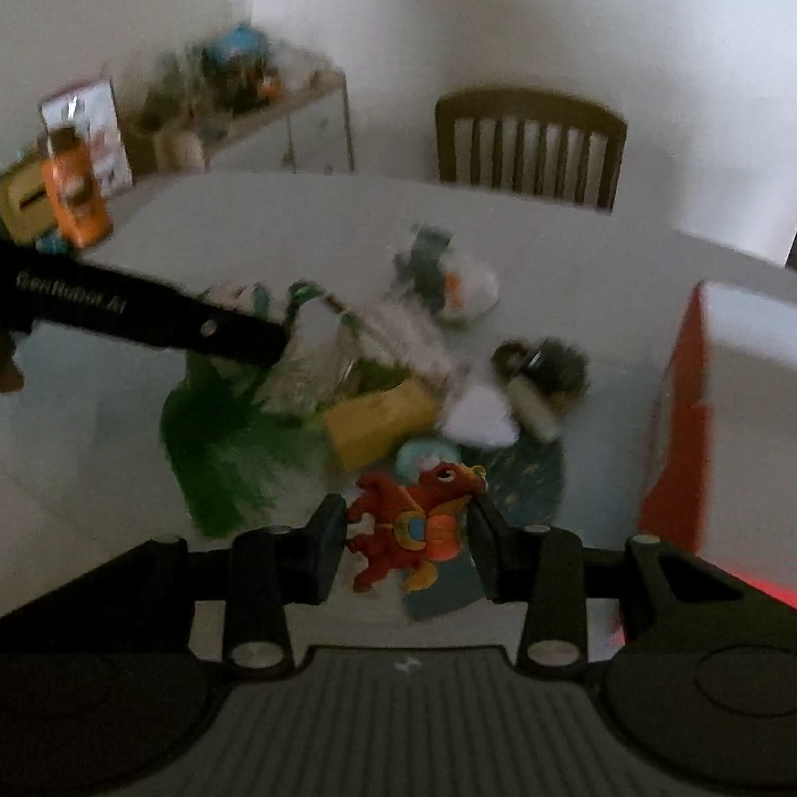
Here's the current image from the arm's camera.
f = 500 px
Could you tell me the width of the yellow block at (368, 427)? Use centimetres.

4

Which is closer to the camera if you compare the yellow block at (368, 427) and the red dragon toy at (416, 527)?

red dragon toy

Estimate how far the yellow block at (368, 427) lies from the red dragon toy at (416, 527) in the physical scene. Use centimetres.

21

